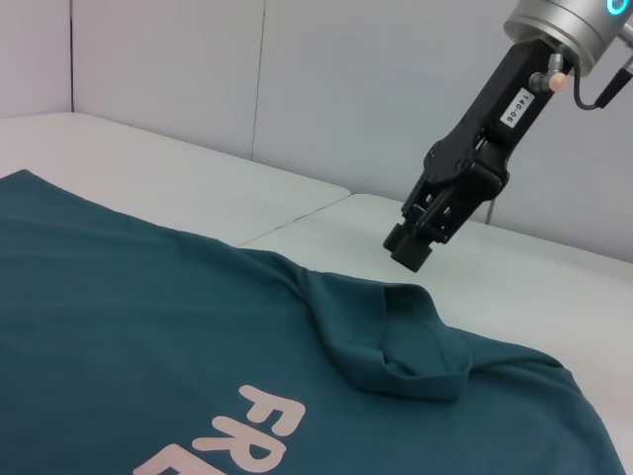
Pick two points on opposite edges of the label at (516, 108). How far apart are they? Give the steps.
Real size ≈ 2.7 cm
Edge pixels: (506, 123), (528, 92)
Size in the image = √((528 - 506)² + (123 - 92)²) = 38 px
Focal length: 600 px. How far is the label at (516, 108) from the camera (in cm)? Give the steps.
Depth = focal length × real size / size in the image = 600 × 2.7 / 38 = 42.6 cm
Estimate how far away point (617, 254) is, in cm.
76.4
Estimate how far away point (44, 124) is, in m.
1.015
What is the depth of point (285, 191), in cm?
84.6
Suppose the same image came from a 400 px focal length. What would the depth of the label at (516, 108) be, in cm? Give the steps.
Depth = focal length × real size / size in the image = 400 × 2.7 / 38 = 28.4 cm
